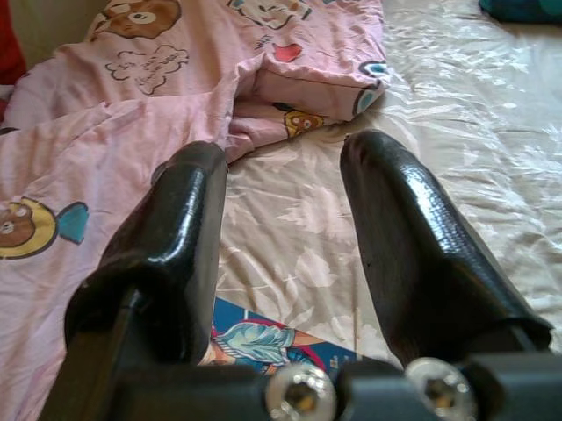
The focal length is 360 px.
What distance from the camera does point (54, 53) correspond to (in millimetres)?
648

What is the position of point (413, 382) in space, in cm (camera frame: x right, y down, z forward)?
(2.1, 2.7, 5.4)

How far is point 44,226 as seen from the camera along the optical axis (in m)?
0.357

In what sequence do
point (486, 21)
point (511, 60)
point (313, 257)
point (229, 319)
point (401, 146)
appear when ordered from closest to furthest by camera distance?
point (401, 146) → point (229, 319) → point (313, 257) → point (511, 60) → point (486, 21)

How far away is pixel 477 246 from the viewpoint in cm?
6.8

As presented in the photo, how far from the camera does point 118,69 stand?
61.2 centimetres

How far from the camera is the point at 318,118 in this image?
0.558m

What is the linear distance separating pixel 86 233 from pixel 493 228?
1.625ft

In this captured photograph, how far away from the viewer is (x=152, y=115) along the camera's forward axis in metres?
0.478

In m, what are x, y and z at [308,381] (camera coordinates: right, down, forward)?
(0.005, 0.026, 0.053)

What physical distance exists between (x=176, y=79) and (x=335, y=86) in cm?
27.0

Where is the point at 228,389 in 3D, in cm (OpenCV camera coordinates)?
(-0.7, 2.6, 5.1)

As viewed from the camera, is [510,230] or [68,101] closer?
[510,230]

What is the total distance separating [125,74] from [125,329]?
2.112 ft

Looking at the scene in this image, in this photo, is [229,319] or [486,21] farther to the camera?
[486,21]

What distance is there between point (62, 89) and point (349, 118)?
0.469m

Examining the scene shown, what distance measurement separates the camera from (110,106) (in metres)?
0.455

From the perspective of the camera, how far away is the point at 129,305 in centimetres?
6.3

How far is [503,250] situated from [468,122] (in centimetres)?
27.3

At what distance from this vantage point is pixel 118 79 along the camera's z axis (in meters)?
0.593

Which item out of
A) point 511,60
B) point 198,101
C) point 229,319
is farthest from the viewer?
point 511,60

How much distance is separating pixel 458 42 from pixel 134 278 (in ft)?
3.106
